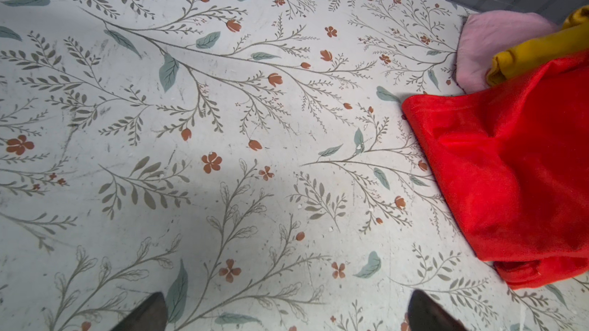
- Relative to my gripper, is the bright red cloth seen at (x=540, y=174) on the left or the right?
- Right
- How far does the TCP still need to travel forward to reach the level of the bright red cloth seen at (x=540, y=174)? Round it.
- Approximately 13 cm
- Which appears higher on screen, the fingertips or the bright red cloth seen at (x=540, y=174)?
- The bright red cloth seen at (x=540, y=174)
